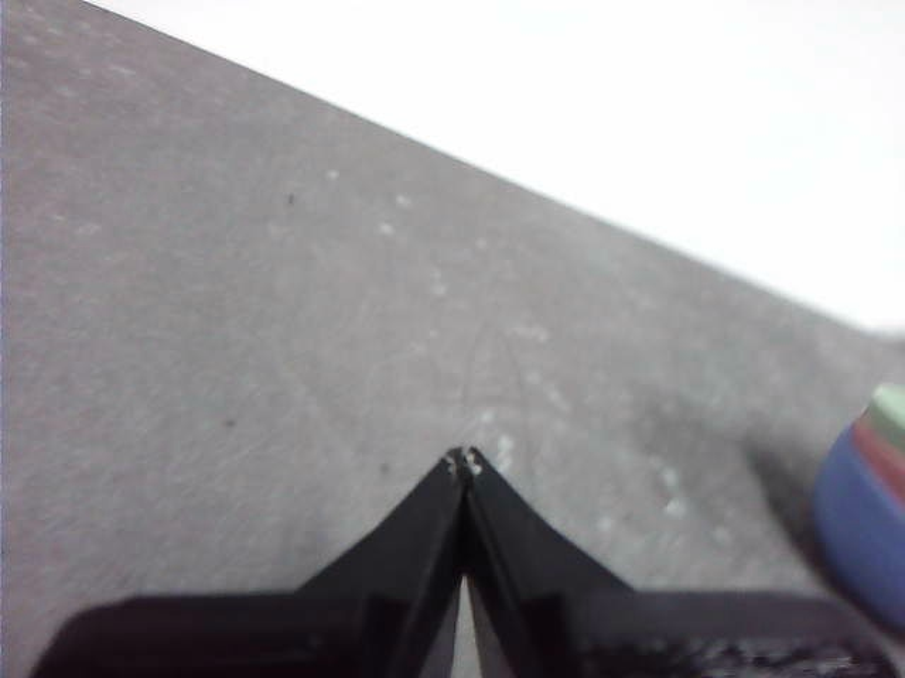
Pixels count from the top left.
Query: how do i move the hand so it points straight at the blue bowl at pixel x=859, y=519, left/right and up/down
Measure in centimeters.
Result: Right by 23.2 centimeters, down by 16.0 centimeters
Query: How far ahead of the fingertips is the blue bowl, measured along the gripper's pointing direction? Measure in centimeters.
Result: 20.3 centimeters
